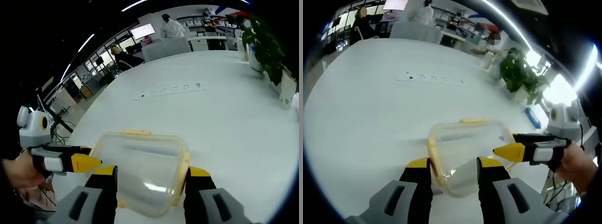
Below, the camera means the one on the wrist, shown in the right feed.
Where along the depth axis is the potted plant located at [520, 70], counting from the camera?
approximately 16 in

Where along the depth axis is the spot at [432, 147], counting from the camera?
approximately 4 in

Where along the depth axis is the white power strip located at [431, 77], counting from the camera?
approximately 13 in

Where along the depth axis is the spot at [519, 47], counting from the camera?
approximately 150 in

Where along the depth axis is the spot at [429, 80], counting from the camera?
approximately 13 in

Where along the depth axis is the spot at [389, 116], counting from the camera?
approximately 7 in

